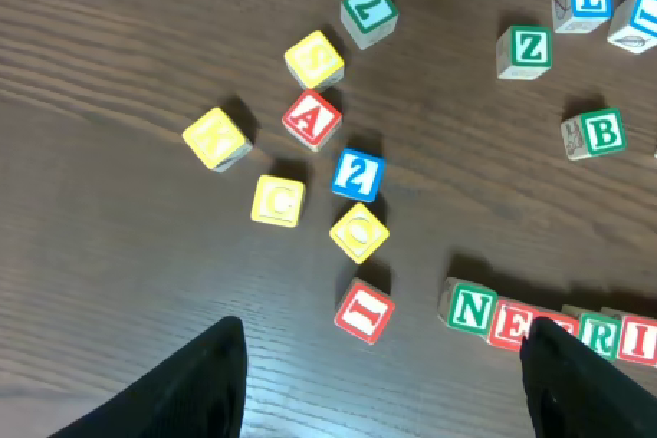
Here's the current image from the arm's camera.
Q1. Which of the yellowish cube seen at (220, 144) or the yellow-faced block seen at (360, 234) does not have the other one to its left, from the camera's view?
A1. The yellowish cube

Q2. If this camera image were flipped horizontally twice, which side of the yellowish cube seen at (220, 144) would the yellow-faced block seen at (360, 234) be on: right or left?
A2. Right

